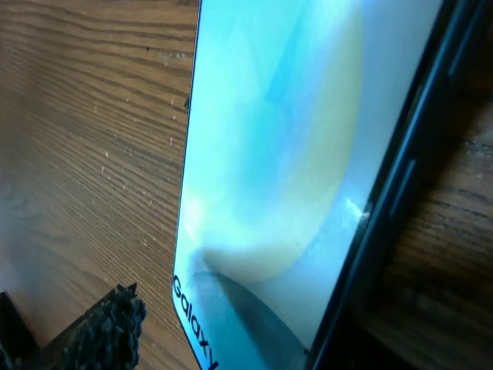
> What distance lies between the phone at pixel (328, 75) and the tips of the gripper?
It measures 0.067 meters.
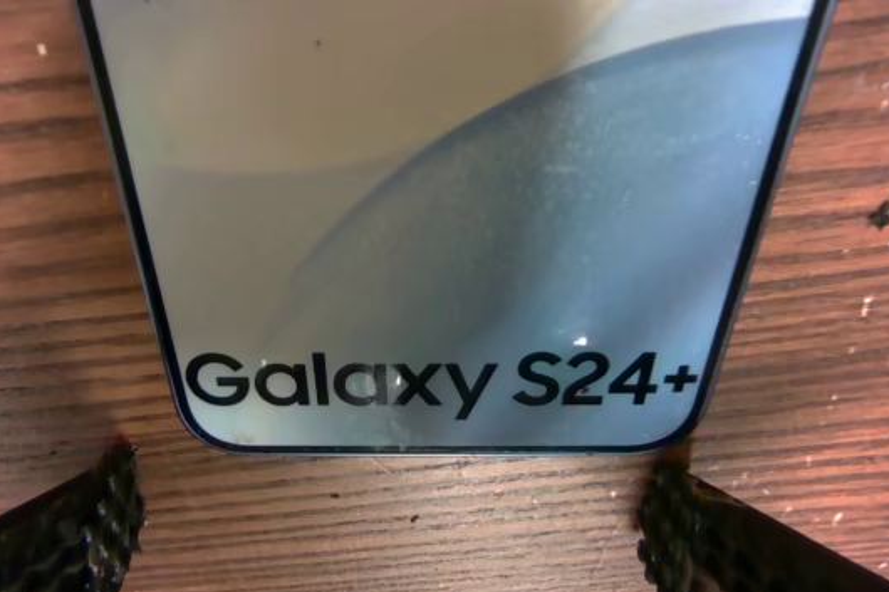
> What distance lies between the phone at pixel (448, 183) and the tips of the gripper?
It measures 0.058 meters.
